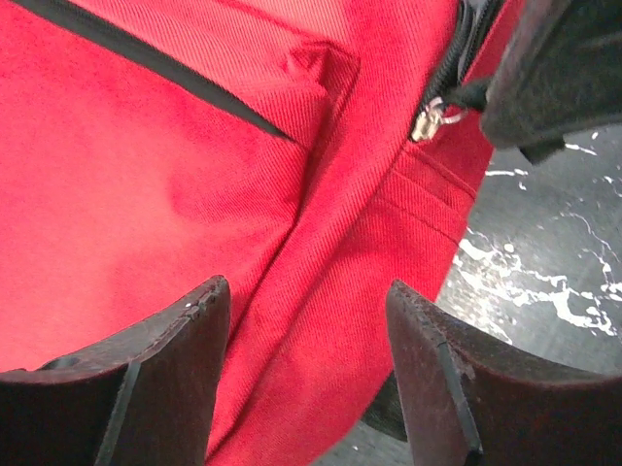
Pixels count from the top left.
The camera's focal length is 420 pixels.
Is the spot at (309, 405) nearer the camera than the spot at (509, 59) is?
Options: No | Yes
No

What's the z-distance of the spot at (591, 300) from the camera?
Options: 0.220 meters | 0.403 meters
0.220 meters

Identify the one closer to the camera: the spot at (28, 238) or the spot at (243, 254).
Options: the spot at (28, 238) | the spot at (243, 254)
the spot at (243, 254)

